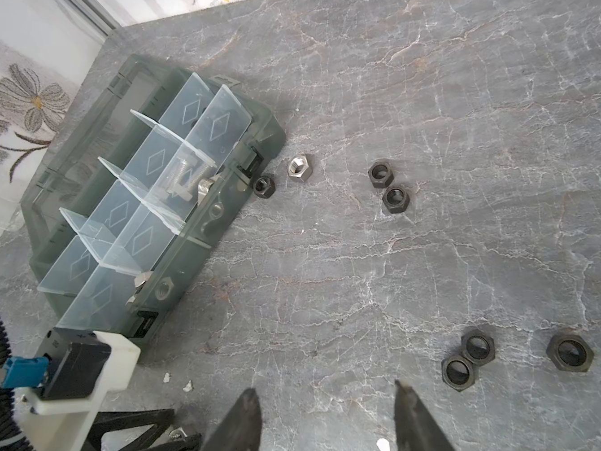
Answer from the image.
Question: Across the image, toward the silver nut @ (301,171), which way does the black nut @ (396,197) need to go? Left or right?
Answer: Left

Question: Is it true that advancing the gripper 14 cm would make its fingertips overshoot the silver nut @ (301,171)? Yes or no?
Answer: No

